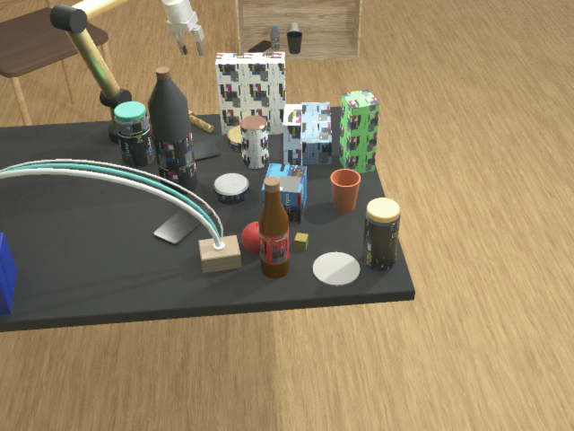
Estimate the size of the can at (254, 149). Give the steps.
Physical size ≈ 13.3 cm
Endpoints: (253, 115), (256, 169)
Size in the image = √((256 − 253)² + (169 − 115)²) = 54 px
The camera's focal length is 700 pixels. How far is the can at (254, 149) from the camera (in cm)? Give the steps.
Depth = focal length × physical size ÷ size in the image = 700 × 13.3 ÷ 54 = 172.4 cm
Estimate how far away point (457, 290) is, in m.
2.243
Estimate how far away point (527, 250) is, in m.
2.379
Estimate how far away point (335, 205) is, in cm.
160.5
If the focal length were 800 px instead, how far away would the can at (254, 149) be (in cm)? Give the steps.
Depth = focal length × physical size ÷ size in the image = 800 × 13.3 ÷ 54 = 197.0 cm
